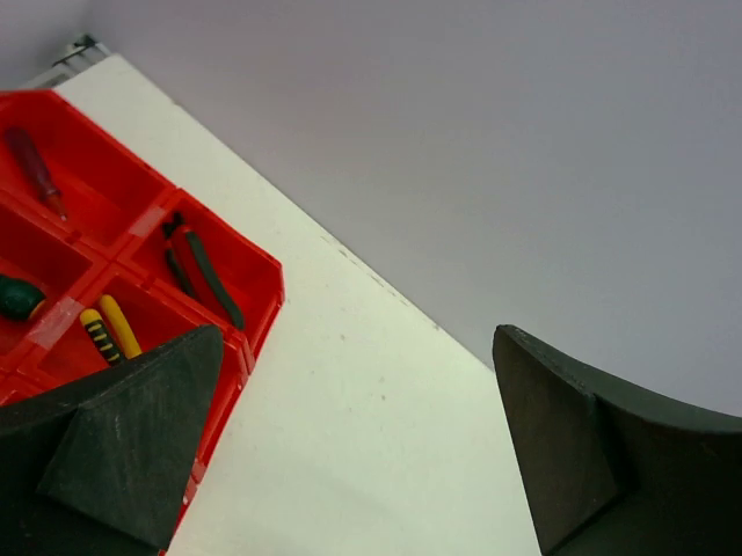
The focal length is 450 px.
[request] Determine whether the red tray at <107, 249> is positioned to the right of the gripper in the frame. True or false?
[reply] false
[request] Camera-to-red tray at <107, 249> range? (Unit: cm) Reply in plain English.
[reply] 39.3 cm.
